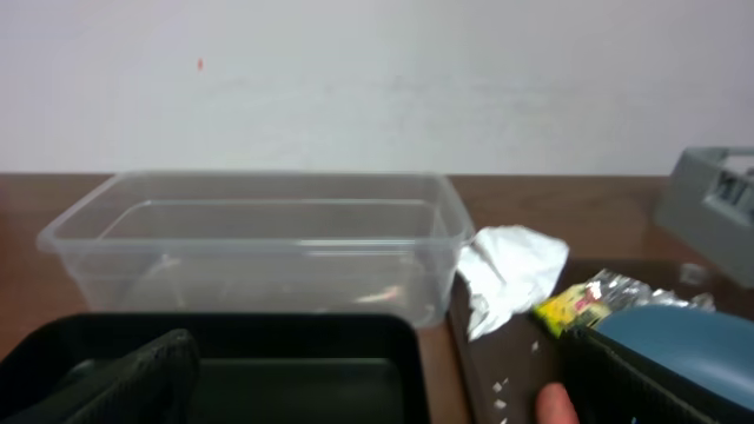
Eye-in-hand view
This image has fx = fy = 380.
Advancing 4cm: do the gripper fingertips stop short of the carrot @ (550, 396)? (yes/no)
Yes

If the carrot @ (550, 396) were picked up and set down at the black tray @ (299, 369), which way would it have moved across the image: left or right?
Left

